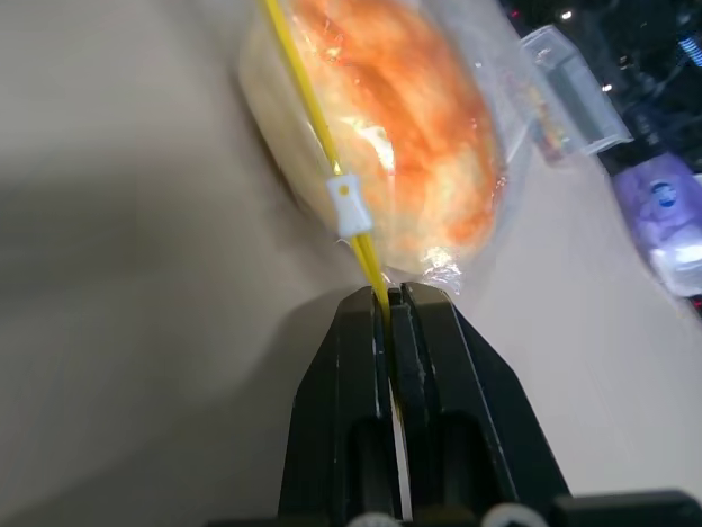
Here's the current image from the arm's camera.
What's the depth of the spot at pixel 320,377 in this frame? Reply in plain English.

About 7 centimeters from the camera.

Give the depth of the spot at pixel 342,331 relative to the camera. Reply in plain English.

Around 8 centimeters.

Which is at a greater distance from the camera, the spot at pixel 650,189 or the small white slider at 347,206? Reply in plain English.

The spot at pixel 650,189 is further.

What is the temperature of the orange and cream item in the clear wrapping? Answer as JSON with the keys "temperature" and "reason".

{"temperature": null, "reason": "The photo can't show how warm or cold the item is."}

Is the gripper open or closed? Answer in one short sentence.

The gripper's jaws are closed or nearly closed.

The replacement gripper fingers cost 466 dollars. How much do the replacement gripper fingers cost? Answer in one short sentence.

The replacement gripper fingers cost 466 dollars.

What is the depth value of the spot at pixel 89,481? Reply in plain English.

Depth: 6 centimeters.

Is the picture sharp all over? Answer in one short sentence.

No, the picture looks soft and somewhat blurry in places.

